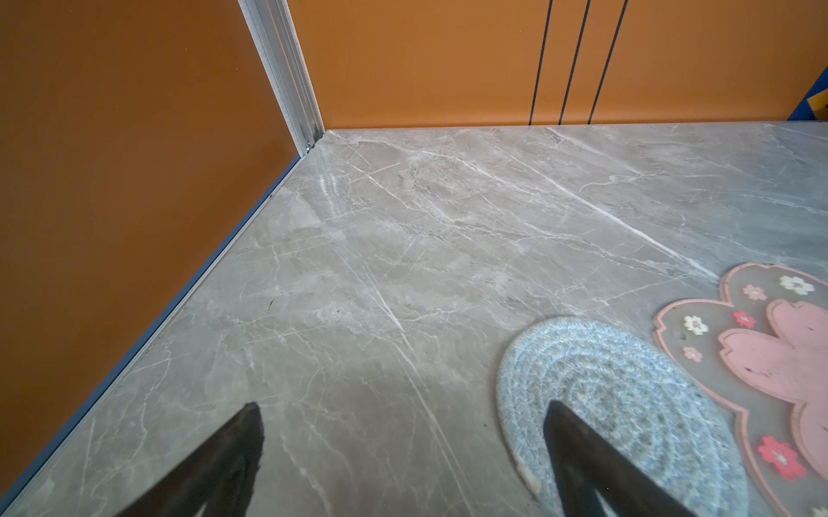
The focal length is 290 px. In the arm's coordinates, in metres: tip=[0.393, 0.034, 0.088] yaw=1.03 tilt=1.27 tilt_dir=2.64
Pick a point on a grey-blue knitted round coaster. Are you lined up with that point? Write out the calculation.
Grey-blue knitted round coaster: pixel (618, 393)
Going straight down, the gripper lands at: (417, 475)
Error right in the image ≈ 0.111 m
Error up in the image ≈ 0.031 m
Image right, in the arm's axes = (cos(yaw), sin(yaw)) = (cos(1.03), sin(1.03)) = (0.515, 0.857)
Image up, in the arm's axes = (-sin(yaw), cos(yaw)) = (-0.857, 0.515)
Move = error right * image right + error up * image up = 0.111 * (0.515, 0.857) + 0.031 * (-0.857, 0.515) = (0.031, 0.111) m
Target = tip + move = (0.393, 0.034) + (0.031, 0.111) = (0.424, 0.145) m
Distance to move = sqrt(0.031^2 + 0.111^2) = 0.115 m
Lined up (within 0.02 m)? 0.115 >= 0.02, so no
